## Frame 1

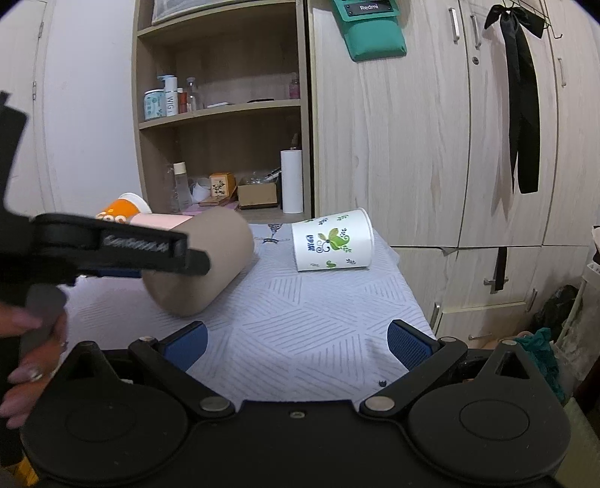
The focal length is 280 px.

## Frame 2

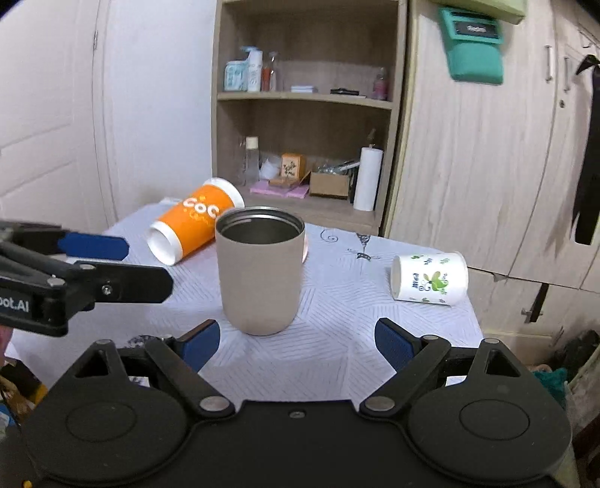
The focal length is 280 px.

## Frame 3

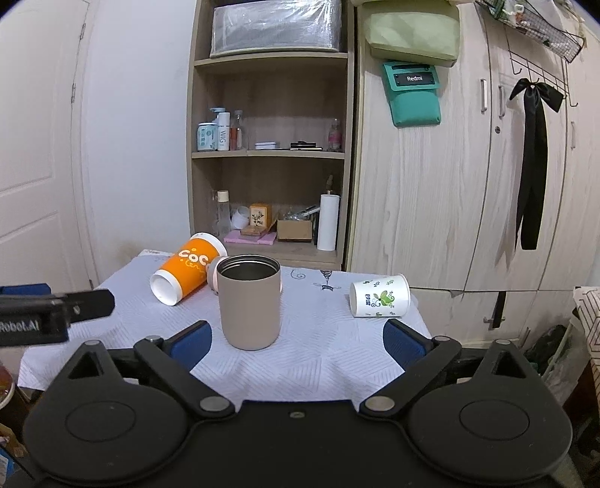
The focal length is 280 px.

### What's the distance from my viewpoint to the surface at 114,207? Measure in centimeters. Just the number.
127.9

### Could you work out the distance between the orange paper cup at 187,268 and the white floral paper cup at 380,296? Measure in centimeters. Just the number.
31.2

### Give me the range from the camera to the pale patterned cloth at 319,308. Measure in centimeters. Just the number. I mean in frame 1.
25.8

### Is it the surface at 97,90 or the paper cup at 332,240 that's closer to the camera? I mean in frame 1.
paper cup at 332,240

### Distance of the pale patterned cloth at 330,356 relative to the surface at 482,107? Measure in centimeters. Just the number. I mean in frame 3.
78.3

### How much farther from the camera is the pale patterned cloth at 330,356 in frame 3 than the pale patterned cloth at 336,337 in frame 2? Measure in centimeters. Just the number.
7.0

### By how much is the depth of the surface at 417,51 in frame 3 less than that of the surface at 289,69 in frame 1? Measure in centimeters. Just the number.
32.7

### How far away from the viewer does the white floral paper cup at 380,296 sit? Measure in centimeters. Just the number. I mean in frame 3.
40.5

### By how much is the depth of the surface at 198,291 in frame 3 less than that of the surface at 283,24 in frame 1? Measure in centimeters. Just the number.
16.8

